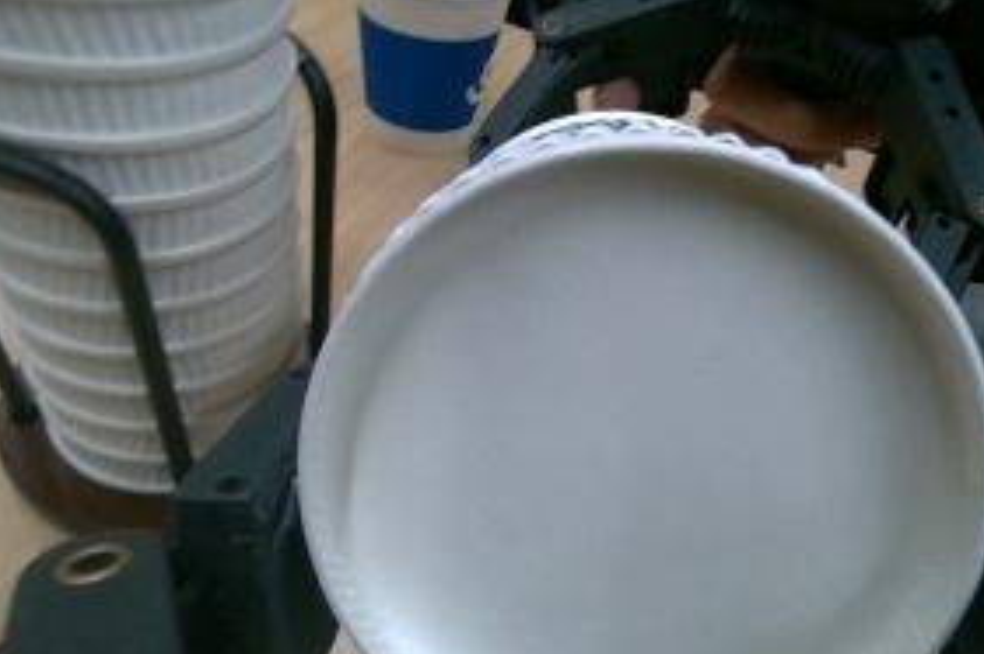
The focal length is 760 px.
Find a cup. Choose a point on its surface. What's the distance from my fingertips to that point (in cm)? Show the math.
Where the fingertips would meet: at (609, 399), depth ≈ 11.2 cm
Cup: at (418, 19), depth ≈ 34.8 cm
Ahead = object depth - fingertip depth = 34.8 - 11.2 = 23.6 cm
Right of the fingertips ≈ -6.5 cm
Down from the fingertips ≈ -16.2 cm
Total distance = √(ahead² + right² + down²) = √(23.6² + (-6.5)² + (-16.2)²) = 29.4 cm
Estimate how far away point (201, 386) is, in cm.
20.0
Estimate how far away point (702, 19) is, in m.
0.183
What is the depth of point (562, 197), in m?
0.065
